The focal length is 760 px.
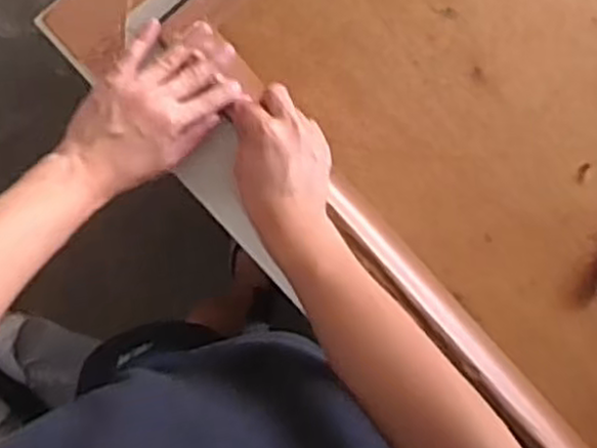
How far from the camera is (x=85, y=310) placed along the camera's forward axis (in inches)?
58.17

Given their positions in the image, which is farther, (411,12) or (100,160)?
(411,12)

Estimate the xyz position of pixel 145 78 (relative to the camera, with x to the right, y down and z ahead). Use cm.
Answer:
(-12.5, -12.1, 62.4)

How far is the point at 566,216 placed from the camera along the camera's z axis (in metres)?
0.74

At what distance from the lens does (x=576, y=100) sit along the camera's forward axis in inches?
28.20

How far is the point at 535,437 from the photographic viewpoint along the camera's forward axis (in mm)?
772

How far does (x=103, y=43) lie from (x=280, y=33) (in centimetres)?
15.7

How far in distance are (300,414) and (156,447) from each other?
0.10 m

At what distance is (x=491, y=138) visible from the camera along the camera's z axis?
2.358 feet

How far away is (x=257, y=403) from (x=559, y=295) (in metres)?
0.39

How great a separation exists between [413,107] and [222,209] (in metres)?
0.20

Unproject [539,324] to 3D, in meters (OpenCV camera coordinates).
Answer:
(0.240, 0.098, 0.768)

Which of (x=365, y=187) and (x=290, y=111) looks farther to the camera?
(x=365, y=187)

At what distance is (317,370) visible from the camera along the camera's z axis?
1.852ft

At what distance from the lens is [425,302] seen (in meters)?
0.73

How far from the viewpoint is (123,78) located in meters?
0.61

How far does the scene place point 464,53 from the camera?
69.9cm

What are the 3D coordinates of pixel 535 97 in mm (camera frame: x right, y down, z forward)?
(227, -122, 716)

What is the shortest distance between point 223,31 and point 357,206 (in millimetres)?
204

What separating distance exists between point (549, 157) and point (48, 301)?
103.9 cm
